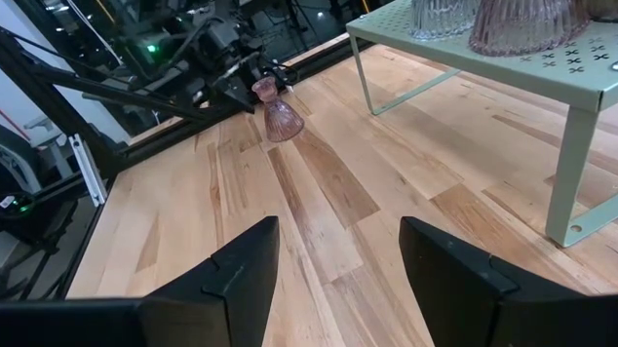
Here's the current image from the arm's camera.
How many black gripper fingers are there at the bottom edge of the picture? Two
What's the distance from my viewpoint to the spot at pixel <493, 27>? 21.0 cm
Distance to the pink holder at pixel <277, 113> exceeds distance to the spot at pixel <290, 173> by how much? 7.8 cm
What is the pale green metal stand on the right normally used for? It's normally used as a raised shelf for holding or storing things.
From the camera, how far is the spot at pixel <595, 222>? 23.7 cm
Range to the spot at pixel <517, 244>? 24.9 cm
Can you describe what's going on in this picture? A gripper's two black fingers reach over a wooden tabletop, and another robotic arm is at the far side near a pinkish, ribbed glass object. On the right, a pale green metal rack holds more ribbed glassware. Dark framing and cables are visible in the background.
